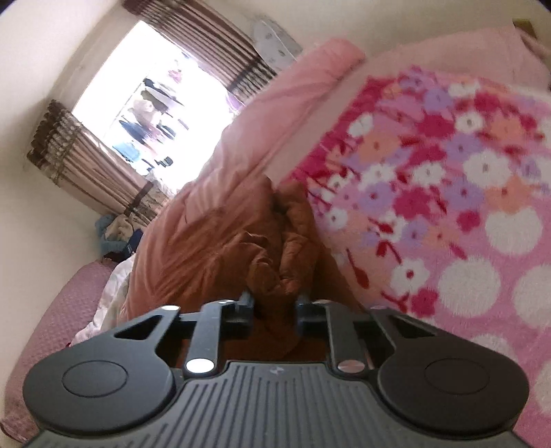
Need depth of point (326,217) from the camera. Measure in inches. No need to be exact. approx. 13 inches
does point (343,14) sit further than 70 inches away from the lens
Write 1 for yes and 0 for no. 0
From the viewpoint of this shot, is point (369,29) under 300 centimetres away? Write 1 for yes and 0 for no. 1
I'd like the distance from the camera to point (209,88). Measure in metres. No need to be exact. approx. 2.52 metres
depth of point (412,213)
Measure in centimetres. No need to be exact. approx. 22 centimetres
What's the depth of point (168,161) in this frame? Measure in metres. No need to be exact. approx. 2.95 metres
